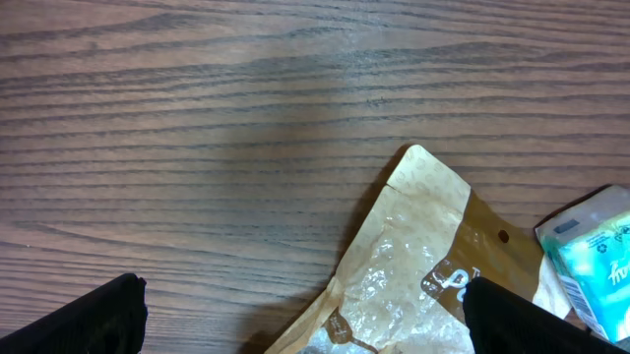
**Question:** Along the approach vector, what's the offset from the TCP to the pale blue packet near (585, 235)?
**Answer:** Around 6.6 centimetres

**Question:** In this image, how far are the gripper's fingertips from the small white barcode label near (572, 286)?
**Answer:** Around 17.3 centimetres

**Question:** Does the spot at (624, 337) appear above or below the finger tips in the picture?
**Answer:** Below

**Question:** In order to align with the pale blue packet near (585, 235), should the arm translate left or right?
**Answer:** Right

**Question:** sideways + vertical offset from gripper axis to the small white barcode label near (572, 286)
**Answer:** Right 14.7 centimetres, down 6.1 centimetres

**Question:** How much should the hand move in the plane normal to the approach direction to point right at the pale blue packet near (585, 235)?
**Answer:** Right 14.2 centimetres, down 2.5 centimetres

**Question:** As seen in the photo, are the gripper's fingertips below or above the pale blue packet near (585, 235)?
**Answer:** Below

